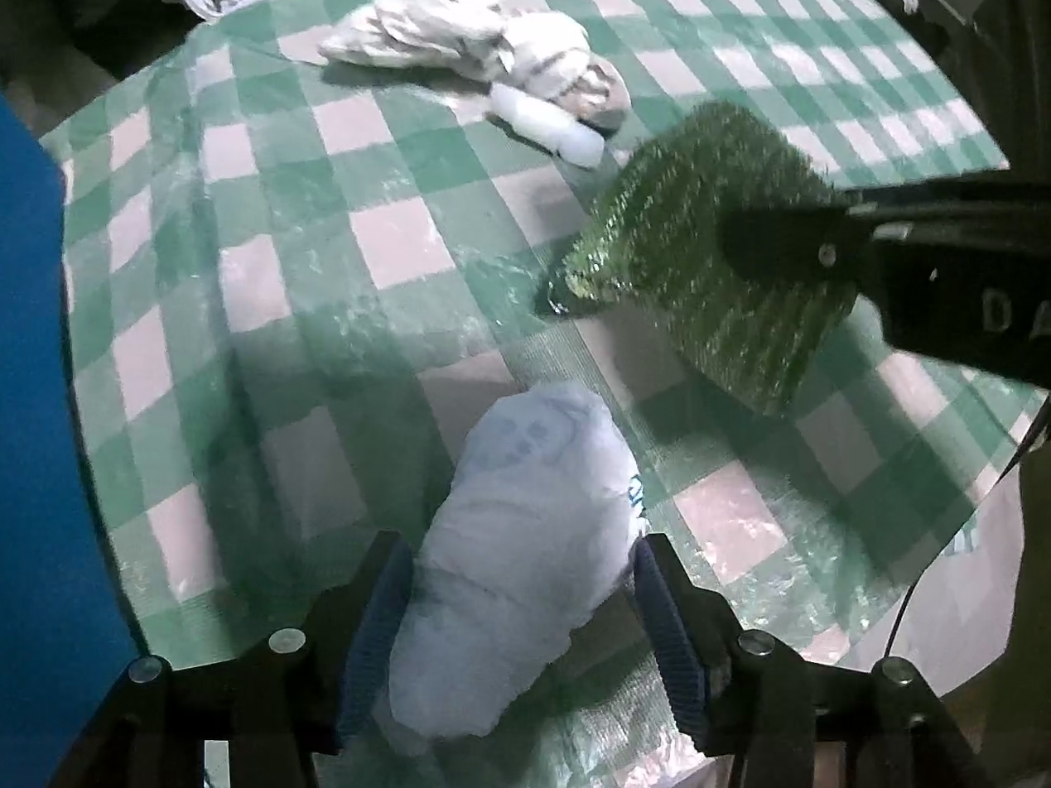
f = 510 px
**Question:** open gripper how much for the white plastic bag at (538, 524)? In centimeters, please.
**Answer:** 4.2 centimeters

**Question:** Please give distance of the green cloth at (308, 262) from the white plastic bag at (538, 524). In centimeters, please.
**Answer:** 11.8 centimeters

**Question:** Does the white plastic bag at (538, 524) or the green cloth at (308, 262) sit farther from the camera?
**Answer:** the green cloth

